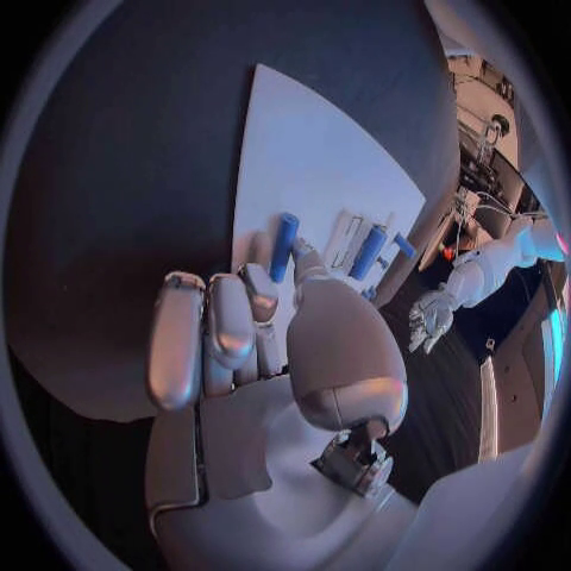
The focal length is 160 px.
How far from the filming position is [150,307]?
10.8cm

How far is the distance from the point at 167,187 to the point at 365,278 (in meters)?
0.318

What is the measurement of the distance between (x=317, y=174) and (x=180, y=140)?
98mm

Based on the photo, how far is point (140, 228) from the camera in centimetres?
7.4

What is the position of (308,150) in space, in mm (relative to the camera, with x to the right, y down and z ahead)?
(19, -78, 100)

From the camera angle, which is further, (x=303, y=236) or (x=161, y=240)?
(x=303, y=236)

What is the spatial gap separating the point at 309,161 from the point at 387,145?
10.9cm

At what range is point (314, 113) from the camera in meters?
0.085

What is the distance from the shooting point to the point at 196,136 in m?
0.064

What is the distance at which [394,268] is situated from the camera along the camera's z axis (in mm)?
407

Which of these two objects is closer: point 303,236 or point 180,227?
point 180,227

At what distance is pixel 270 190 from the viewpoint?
0.347ft

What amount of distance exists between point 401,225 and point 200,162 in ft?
1.084

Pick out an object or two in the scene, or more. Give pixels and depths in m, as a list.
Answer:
- small blue peg [284,244]: 0.123 m

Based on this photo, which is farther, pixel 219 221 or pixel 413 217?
pixel 413 217

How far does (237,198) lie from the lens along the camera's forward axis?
9.7cm

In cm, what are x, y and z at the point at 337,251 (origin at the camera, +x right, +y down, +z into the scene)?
(6.2, -3.0, 17.4)

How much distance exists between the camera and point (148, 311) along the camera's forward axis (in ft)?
0.353
